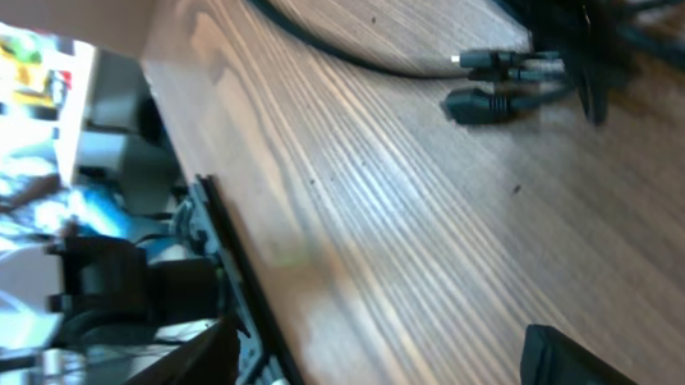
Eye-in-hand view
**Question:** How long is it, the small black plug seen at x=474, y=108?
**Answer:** roughly 3.8 cm

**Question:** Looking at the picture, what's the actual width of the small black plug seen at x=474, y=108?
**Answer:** roughly 1.9 cm

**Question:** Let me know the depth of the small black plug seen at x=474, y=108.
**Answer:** roughly 23.0 cm

